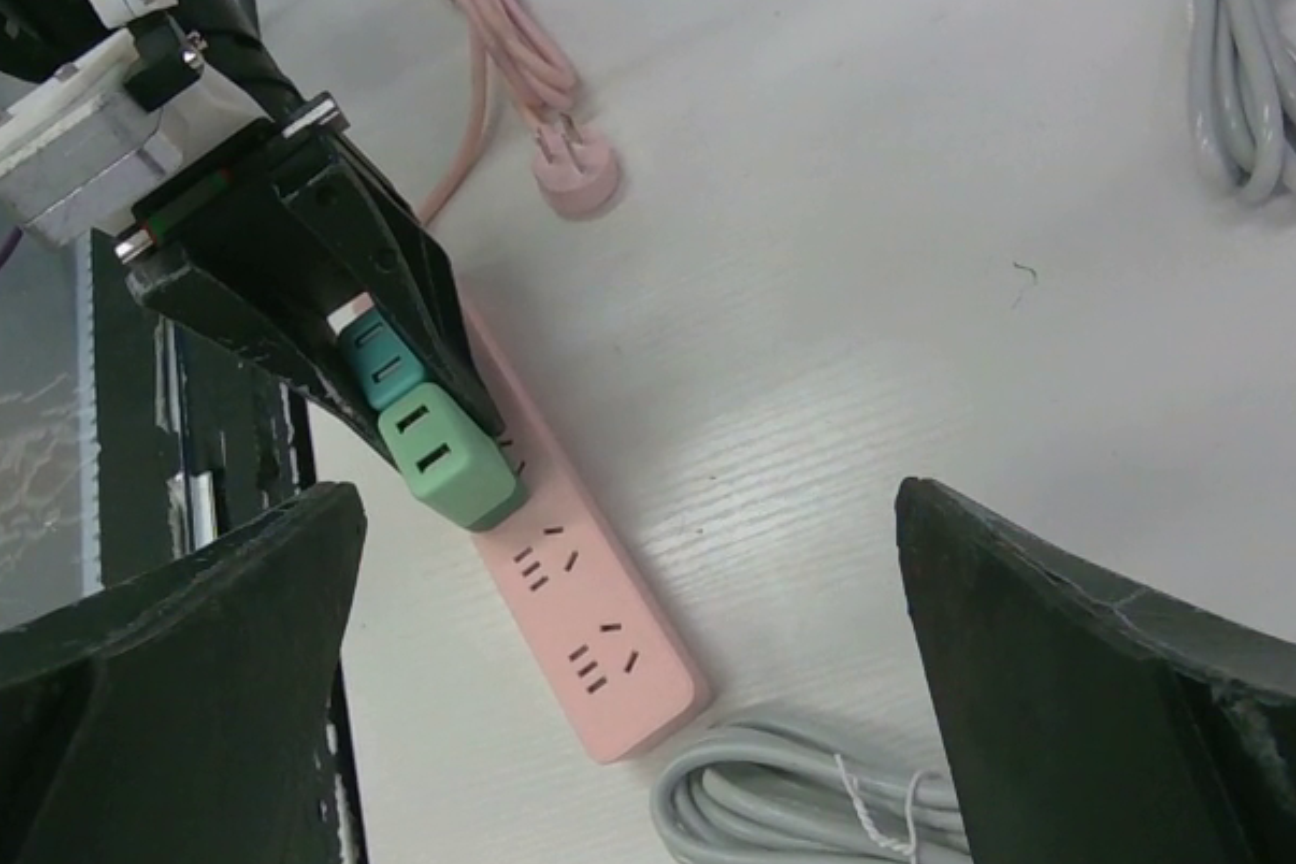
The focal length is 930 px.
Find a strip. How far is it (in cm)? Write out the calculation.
Location: (592, 630)
Edges: (486, 567), (594, 501)
Apparent size = sqrt((594 - 486)^2 + (567 - 501)^2) = 127 px
Real size: about 4.6 cm
Depth = focal length * real size / apparent size = 930 * 4.6 / 127 = 33.7 cm
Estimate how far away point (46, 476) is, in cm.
47.8
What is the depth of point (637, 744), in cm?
30.3
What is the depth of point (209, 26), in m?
0.310
